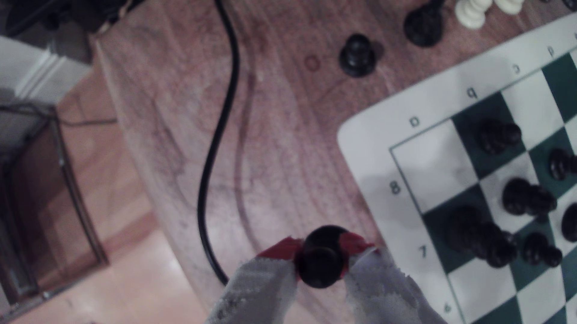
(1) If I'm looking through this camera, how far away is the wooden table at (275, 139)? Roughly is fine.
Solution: 7 inches
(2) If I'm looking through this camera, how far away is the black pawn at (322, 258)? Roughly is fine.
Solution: 4 inches
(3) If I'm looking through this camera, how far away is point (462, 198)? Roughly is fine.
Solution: 7 inches
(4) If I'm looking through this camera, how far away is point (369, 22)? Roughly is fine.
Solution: 7 inches
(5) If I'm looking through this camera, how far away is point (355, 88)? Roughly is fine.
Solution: 7 inches
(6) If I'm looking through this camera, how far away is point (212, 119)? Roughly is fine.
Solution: 7 inches
